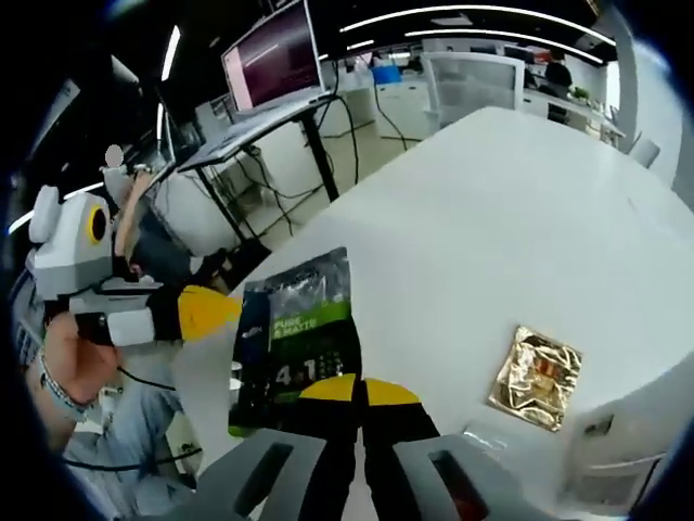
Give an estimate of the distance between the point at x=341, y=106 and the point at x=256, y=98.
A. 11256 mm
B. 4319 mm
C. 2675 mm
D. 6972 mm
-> C.
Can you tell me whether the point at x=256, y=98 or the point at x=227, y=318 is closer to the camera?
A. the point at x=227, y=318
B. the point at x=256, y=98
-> A.
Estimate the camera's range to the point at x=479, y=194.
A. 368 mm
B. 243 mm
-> B.
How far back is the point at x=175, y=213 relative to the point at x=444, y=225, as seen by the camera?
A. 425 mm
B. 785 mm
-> B.
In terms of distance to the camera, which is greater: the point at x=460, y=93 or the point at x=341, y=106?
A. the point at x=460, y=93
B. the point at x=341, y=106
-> B.
